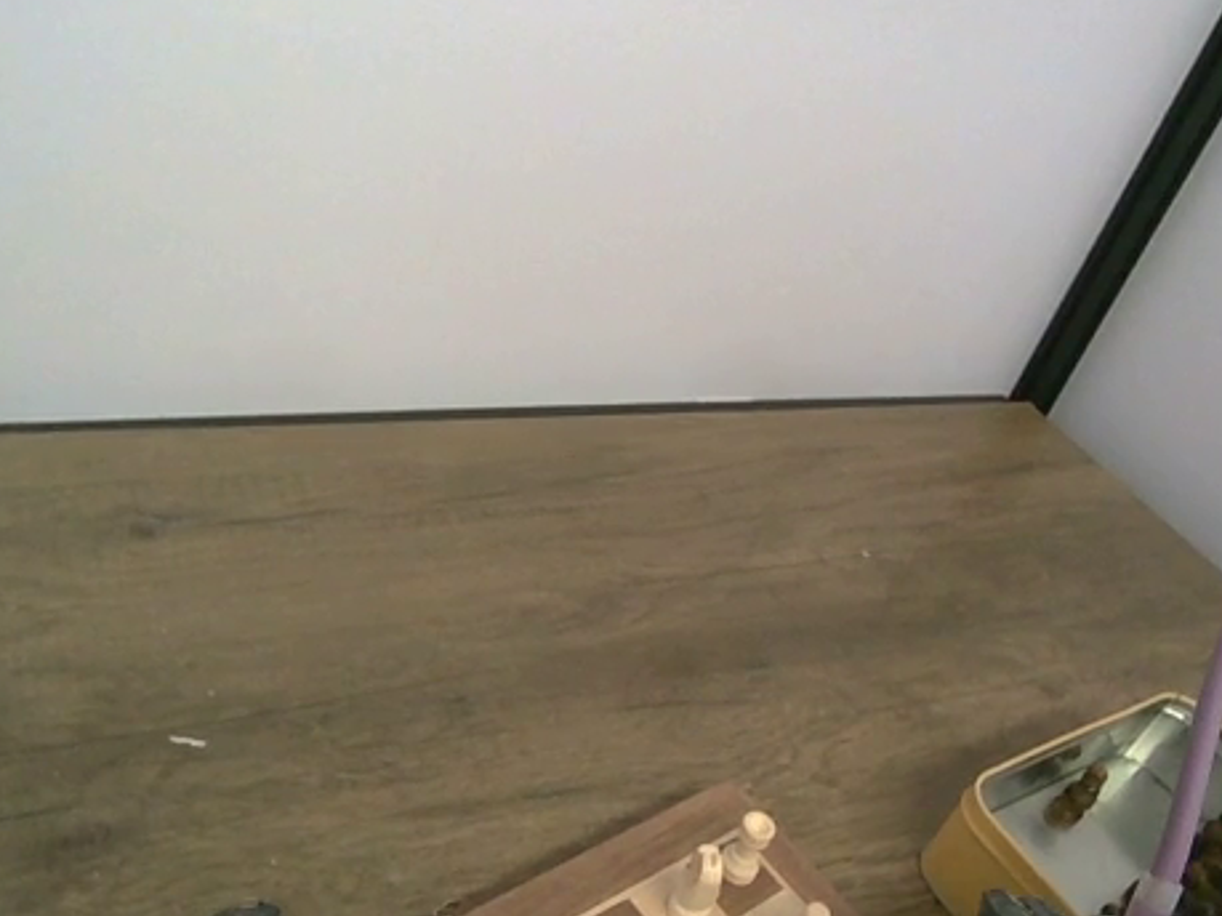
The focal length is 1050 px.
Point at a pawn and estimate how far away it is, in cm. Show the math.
Pixel: (757, 826)
Opposite edges: (731, 883), (762, 812)
Apparent size = √((762 - 731)² + (883 - 812)²) = 77 px
Physical size ≈ 3.3 cm
Distance = focal length × physical size / apparent size = 1050 × 3.3 / 77 = 45.0 cm
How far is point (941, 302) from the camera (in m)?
0.859
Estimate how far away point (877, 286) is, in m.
0.819
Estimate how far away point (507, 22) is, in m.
0.571
